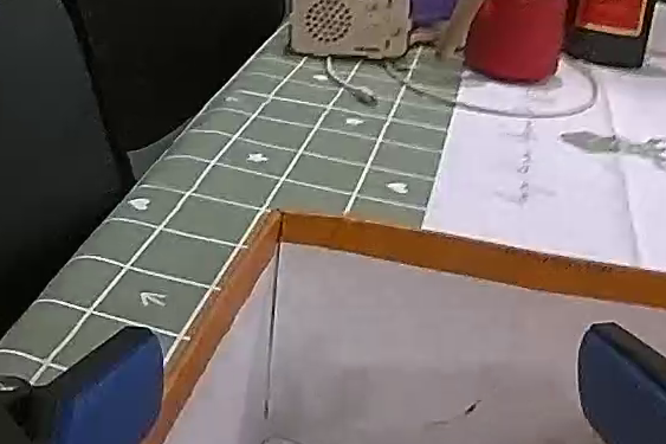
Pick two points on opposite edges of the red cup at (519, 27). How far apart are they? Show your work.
Physical size: about 8.4 cm
Edge pixels: (474, 18), (562, 36)
Size in pixels = sqrt((562 - 474)^2 + (36 - 18)^2) = 90 px
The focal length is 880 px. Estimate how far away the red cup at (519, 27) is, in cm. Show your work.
Distance = focal length * physical size / size in pixels = 880 * 8.4 / 90 = 82.1 cm
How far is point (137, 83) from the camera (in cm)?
66.3
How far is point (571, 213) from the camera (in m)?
0.58
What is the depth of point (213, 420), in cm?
25.8
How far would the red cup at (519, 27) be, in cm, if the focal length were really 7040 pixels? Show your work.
Distance = focal length * physical size / size in pixels = 7040 * 8.4 / 90 = 657.1 cm
